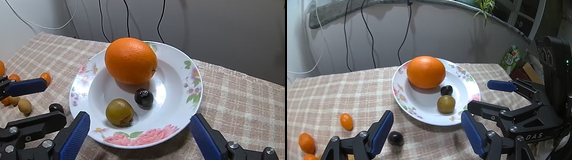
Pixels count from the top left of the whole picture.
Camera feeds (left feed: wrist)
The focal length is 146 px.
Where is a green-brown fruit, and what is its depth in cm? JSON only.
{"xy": [119, 113], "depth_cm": 15.8}
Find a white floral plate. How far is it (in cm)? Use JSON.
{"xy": [145, 139], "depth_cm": 13.7}
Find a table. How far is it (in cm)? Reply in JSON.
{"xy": [245, 106], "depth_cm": 17.1}
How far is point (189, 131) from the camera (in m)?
0.162
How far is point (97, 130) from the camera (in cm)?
14.9
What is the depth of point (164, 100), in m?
0.191
